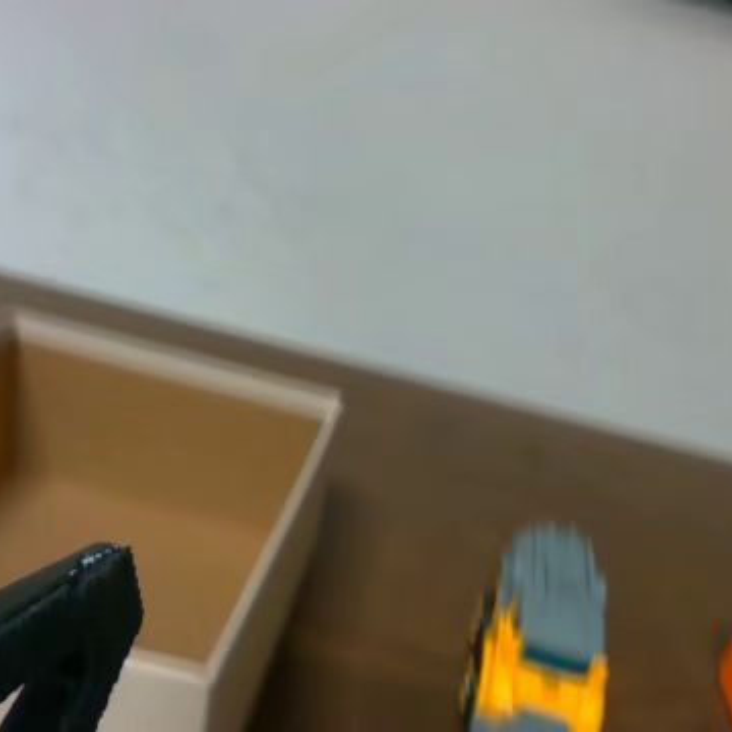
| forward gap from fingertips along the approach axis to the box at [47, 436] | 0.25m. |
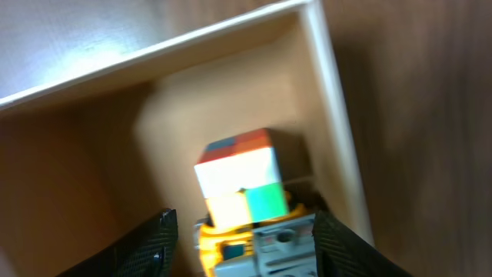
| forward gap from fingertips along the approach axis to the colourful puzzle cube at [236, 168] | 0.07m. |
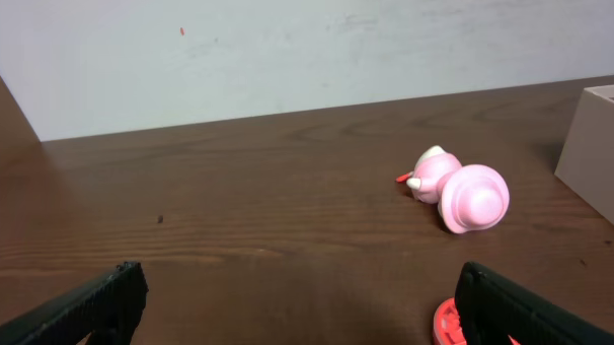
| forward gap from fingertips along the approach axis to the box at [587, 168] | 0.22m. |
